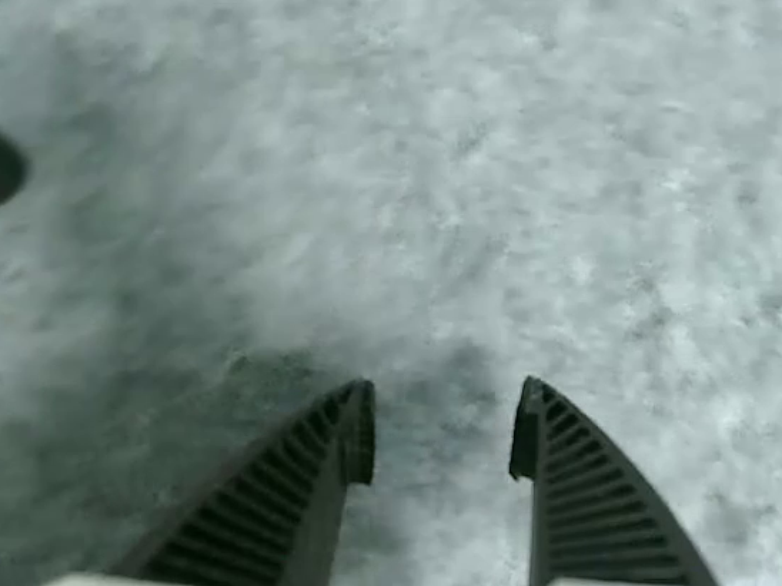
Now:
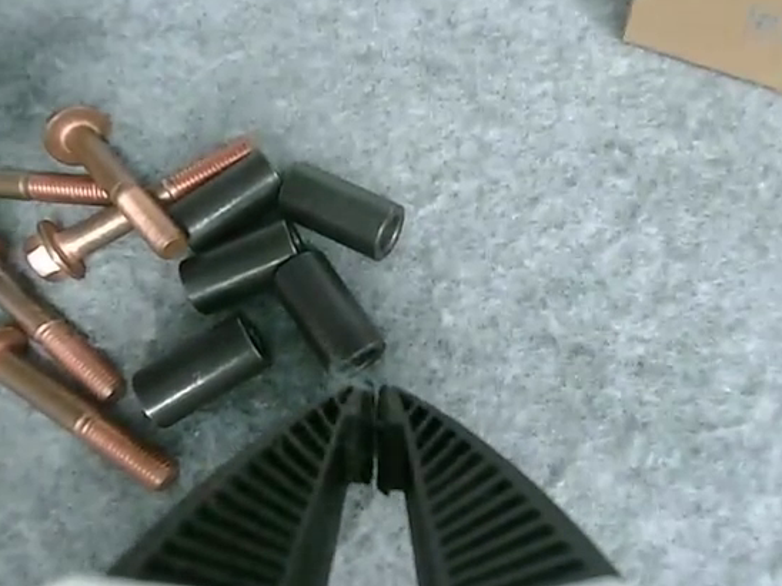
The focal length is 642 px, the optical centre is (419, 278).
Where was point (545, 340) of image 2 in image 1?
[182, 12]
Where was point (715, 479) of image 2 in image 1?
[388, 93]
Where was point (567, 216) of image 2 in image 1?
out of view
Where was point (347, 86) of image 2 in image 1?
out of view
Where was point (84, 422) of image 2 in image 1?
out of view
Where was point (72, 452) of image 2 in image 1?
out of view
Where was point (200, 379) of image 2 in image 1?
out of view
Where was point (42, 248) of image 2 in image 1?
out of view
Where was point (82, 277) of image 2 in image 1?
out of view
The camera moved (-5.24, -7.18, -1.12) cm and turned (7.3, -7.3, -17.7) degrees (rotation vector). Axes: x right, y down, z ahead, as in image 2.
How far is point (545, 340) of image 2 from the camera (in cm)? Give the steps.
Match in image 1: (182, 12)
Lens distortion: small
Without the rotation = (182, 12) rotated by (-7.3, 7.3, 17.7) degrees = (351, 67)
Disparity in y = 67 - 340 = -273 px
Pixels from centre = 67 - 278 = -211 px
Depth = (focal length * move down - pixels from centre * move ahead) / disparity = (642 * (-7.18) - (-211) * (-1.12)) / (-273) = (-4609.56 - 236.32) / (-273) = -4845.88 / (-273) = 17.8 cm
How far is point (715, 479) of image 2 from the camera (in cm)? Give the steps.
Match in image 1: (388, 93)
Lens distortion: small
Without the rotation = (388, 93) rotated by (-7.3, 7.3, 17.7) degrees = (513, 189)
Disparity in y = 189 - 479 = -290 px
Pixels from centre = 189 - 278 = -89 px
Depth = (focal length * move down - pixels from centre * move ahead) / disparity = (642 * (-7.18) - (-89) * (-1.12)) / (-290) = (-4609.56 - 99.68) / (-290) = -4709.24 / (-290) = 16.2 cm
